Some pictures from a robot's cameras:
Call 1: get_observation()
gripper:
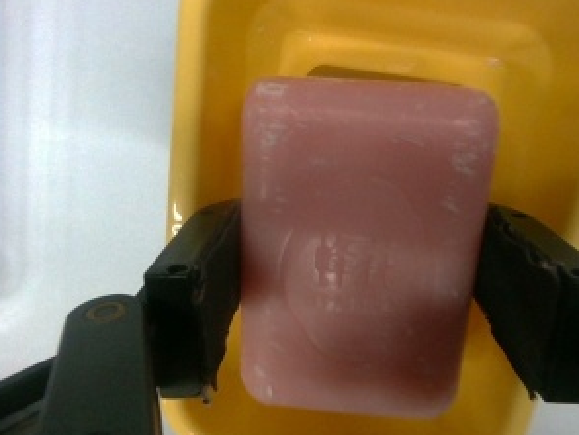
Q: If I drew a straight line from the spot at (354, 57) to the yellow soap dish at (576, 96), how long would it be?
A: Approx. 5.1 centimeters.
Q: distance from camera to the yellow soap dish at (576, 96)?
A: Approx. 8.7 centimeters.
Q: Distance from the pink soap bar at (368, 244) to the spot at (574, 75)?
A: Approx. 5.9 centimeters.
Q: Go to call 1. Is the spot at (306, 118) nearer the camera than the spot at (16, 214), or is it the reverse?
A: The spot at (306, 118).
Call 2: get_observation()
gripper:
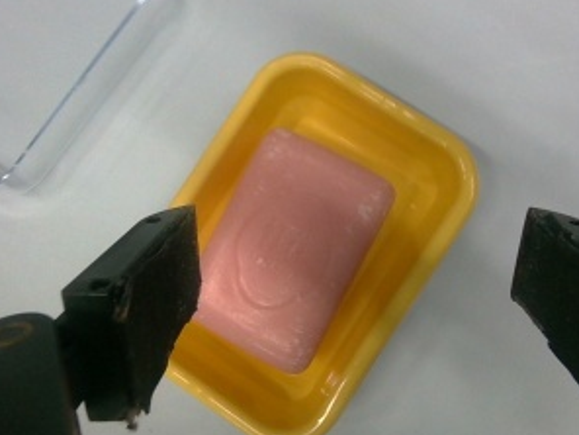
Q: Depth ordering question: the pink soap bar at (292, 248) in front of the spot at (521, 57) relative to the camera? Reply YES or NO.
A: YES.
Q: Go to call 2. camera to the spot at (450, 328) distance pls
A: Approx. 17.9 centimeters.
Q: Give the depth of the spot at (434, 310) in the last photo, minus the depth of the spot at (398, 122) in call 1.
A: 11.1 centimeters.
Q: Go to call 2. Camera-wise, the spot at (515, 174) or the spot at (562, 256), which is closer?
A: The spot at (562, 256).
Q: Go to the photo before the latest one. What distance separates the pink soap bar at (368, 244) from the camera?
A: Approx. 7.6 centimeters.
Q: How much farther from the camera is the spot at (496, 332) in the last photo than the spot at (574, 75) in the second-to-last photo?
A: 9.0 centimeters.
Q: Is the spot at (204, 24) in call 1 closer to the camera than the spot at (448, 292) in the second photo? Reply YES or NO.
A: YES.
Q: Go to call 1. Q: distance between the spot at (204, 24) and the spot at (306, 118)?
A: Approx. 3.3 centimeters.
